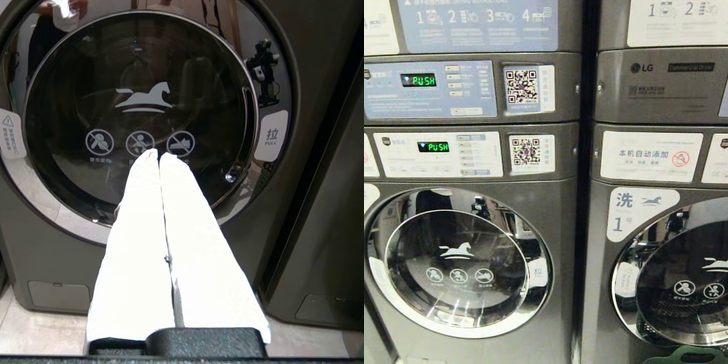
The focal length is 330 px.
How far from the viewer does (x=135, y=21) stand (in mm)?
501

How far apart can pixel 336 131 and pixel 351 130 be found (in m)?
0.027

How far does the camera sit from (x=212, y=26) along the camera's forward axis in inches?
20.43

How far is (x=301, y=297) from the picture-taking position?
0.930 meters

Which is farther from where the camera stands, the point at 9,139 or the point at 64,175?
the point at 64,175

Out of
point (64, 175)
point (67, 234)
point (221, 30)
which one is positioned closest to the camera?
point (221, 30)

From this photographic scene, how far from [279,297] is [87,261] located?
521 millimetres

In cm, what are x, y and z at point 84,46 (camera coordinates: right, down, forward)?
(-15.0, -21.1, 51.1)

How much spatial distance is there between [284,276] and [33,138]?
2.248 feet

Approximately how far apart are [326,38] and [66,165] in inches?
18.96

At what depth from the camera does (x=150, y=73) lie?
0.553 m

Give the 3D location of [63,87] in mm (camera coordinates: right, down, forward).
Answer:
(-197, -159, 544)

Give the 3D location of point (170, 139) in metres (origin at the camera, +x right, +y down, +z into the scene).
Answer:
(-0.024, -0.078, 0.623)

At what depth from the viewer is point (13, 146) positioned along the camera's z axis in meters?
0.581

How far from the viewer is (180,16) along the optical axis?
1.655ft

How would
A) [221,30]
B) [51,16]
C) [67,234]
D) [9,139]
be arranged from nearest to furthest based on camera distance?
[51,16] → [221,30] → [9,139] → [67,234]

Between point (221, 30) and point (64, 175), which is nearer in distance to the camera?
point (221, 30)

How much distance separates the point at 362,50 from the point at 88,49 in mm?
446

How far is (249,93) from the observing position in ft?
1.930

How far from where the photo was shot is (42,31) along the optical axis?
0.485m

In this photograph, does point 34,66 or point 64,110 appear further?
point 64,110

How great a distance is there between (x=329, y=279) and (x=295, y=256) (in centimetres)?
10.8

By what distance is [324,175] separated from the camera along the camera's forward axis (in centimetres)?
72.4
